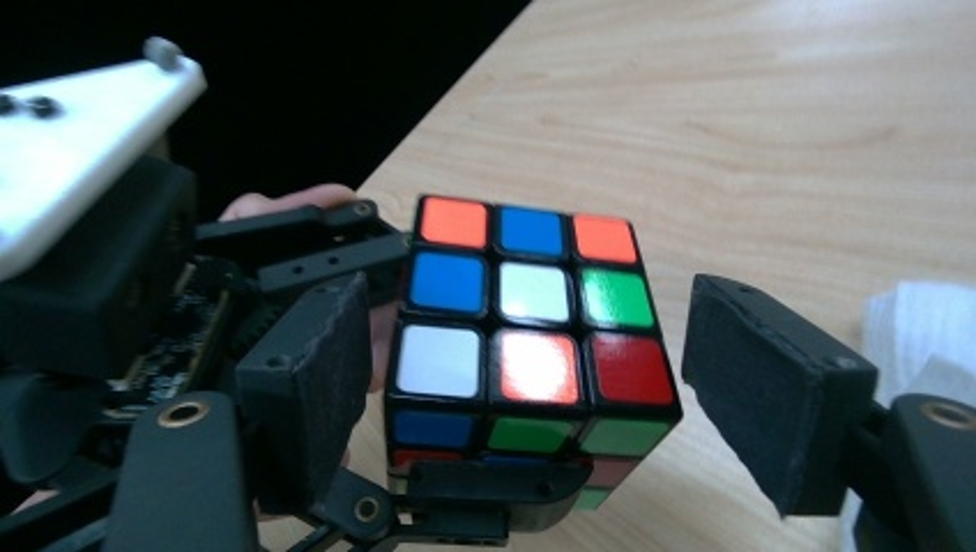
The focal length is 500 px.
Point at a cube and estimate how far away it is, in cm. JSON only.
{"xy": [523, 334], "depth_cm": 10.4}
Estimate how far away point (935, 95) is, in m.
0.213
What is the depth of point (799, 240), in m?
0.205
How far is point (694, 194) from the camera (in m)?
0.250
